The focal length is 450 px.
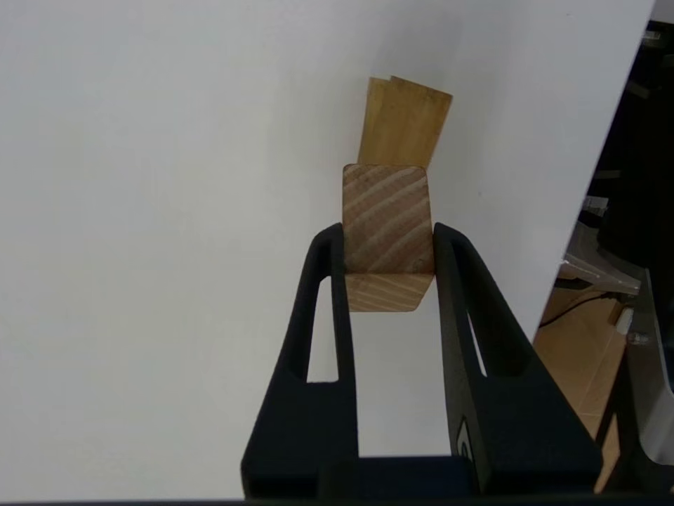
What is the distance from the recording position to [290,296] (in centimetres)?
29.6

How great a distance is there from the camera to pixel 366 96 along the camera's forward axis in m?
0.246

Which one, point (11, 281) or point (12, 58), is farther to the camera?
point (11, 281)

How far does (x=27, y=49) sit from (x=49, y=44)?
1.2 centimetres

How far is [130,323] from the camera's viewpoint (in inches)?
12.07

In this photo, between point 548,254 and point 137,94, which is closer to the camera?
point 137,94

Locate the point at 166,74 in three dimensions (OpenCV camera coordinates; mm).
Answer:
(-90, -94, 244)

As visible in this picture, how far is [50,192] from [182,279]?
8.9 centimetres

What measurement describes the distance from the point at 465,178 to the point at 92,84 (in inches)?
8.30

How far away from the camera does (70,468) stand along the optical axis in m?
0.362

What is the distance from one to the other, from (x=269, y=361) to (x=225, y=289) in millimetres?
62

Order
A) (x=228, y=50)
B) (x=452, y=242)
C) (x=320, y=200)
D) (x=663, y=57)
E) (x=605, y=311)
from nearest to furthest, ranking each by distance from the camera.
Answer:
(x=452, y=242)
(x=228, y=50)
(x=320, y=200)
(x=663, y=57)
(x=605, y=311)

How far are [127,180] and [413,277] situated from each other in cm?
21.0

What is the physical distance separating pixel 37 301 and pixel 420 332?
252mm

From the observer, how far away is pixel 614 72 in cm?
24.0

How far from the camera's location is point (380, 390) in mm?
326

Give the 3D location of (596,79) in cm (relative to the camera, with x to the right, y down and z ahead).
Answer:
(14.3, -9.5, 24.2)

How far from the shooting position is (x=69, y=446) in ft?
1.158

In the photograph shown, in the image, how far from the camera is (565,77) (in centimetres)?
24.1

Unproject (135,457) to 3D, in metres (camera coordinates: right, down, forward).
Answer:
(-0.157, 0.159, 0.356)

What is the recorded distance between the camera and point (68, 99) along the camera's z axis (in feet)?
0.821

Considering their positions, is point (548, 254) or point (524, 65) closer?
point (524, 65)

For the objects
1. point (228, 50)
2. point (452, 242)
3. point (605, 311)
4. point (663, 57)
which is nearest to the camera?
point (452, 242)
